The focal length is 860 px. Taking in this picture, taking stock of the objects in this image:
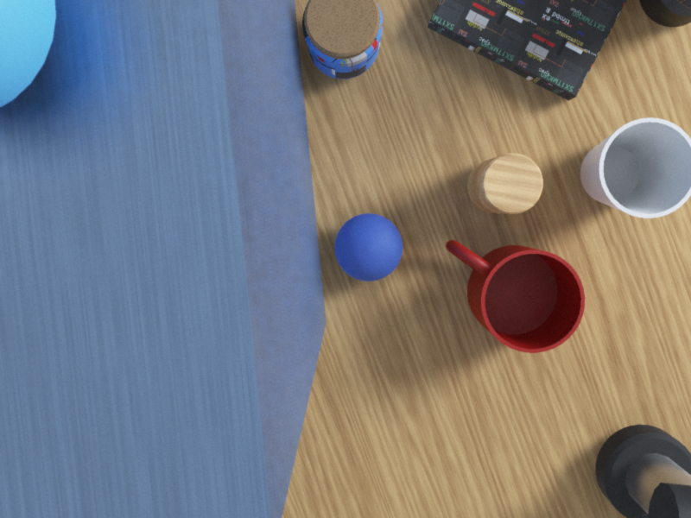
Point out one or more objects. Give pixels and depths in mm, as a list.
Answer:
- cylinder [505,184]: 652 mm
- jar [343,35]: 630 mm
- mug [523,295]: 740 mm
- ball [368,247]: 685 mm

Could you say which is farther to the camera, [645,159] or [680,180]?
[645,159]

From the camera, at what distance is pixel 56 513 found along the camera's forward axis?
0.822 ft

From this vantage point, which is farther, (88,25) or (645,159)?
(645,159)

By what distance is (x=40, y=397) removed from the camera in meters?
0.248

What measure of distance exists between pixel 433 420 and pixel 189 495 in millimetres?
521

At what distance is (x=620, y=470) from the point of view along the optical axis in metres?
0.717

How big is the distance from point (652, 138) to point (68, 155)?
21.44 inches

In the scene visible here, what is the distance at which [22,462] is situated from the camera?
0.250m

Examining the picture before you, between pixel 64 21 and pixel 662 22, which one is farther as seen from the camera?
pixel 662 22

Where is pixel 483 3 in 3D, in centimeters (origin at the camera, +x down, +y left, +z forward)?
(-21.0, -11.3, 70.4)

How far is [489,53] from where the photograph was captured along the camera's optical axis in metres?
0.712

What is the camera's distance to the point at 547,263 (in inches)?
29.04

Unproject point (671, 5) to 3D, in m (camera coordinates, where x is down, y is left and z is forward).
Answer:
(-0.201, -0.259, 0.680)

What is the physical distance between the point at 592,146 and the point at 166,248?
0.564 m

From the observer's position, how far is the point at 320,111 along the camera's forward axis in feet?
2.413

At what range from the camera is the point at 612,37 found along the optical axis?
0.730 m

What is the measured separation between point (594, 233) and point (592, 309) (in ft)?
0.217
